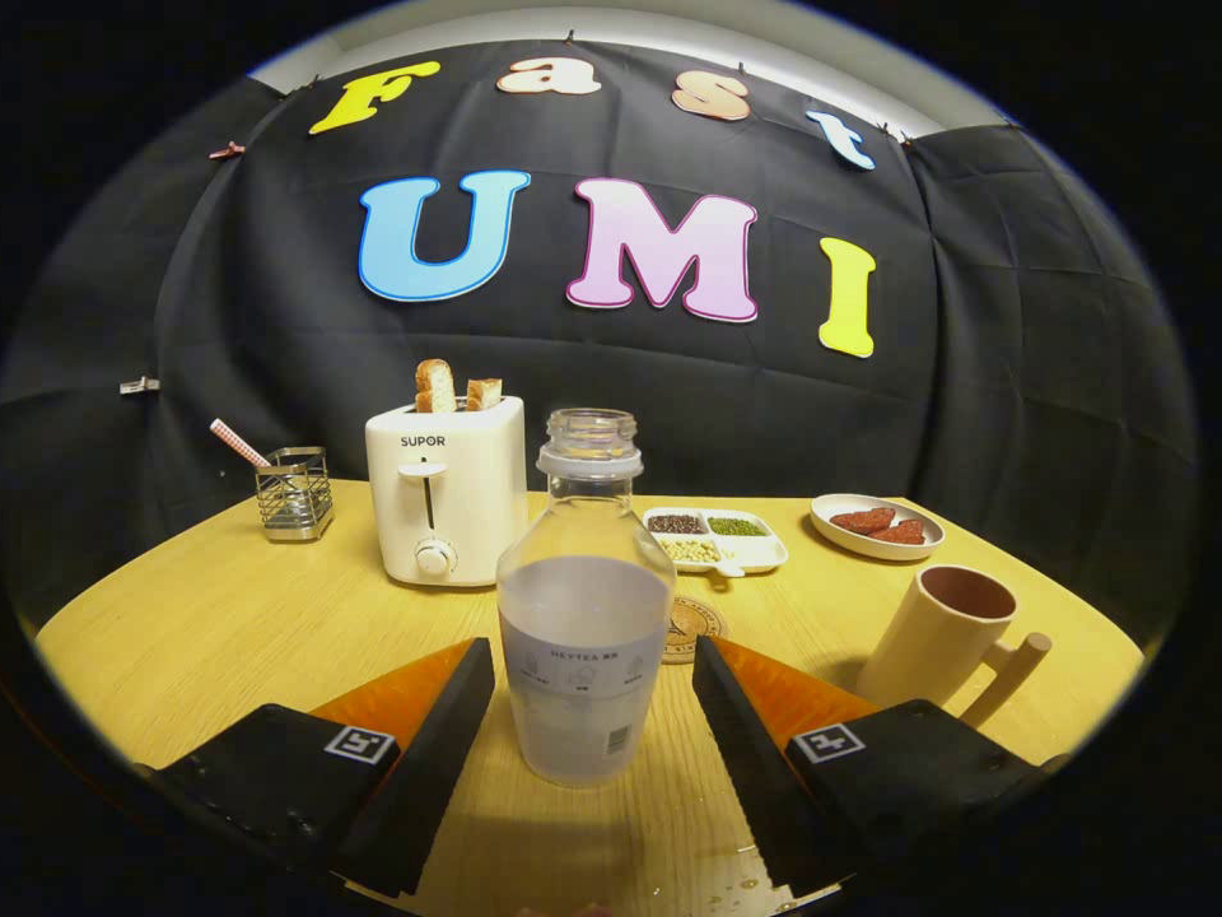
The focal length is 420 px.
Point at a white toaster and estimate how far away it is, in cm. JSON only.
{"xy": [447, 490], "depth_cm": 29.5}
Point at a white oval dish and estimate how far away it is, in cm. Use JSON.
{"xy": [876, 525], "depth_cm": 48.2}
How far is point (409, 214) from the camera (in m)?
0.53
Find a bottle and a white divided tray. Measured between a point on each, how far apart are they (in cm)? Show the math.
Bottle: pixel (584, 599), depth ≈ 11.2 cm
White divided tray: pixel (717, 538), depth ≈ 44.2 cm
Gap in the image plane ≈ 13.7 cm
Depth gap = 44.2 - 11.2 = 33.0 cm
Total distance = sqrt(gap in the image plane^2 + depth gap^2) = sqrt(13.7^2 + 33.0^2) = 35.7 cm
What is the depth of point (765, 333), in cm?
69.0
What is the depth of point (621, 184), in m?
0.57
